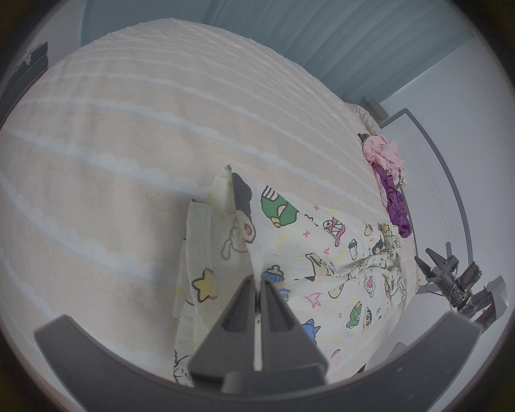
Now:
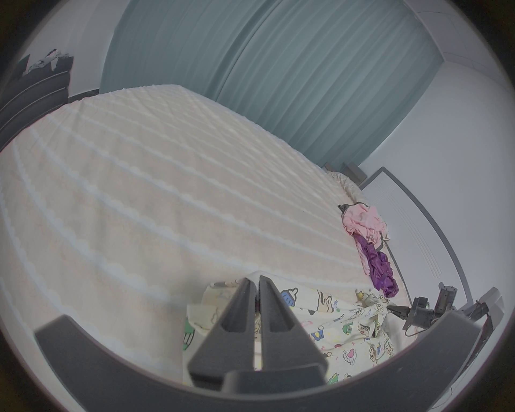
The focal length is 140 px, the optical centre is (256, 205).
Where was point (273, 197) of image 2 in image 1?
[289, 102]
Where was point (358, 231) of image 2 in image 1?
[378, 160]
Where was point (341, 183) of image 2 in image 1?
[360, 116]
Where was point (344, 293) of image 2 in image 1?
[366, 214]
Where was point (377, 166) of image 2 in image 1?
[400, 107]
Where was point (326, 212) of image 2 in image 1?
[346, 134]
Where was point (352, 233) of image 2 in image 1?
[371, 162]
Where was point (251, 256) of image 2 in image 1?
[268, 147]
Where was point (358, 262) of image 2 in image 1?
[377, 192]
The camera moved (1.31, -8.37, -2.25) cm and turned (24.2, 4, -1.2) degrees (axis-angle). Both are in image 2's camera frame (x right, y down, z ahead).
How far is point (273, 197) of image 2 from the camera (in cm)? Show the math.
Same point in image 1: (289, 102)
Lens distortion: too large to triangulate
Depth ≈ 39.2 cm
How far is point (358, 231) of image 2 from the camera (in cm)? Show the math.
Same point in image 1: (378, 160)
Lens distortion: too large to triangulate
Depth ≈ 52.1 cm
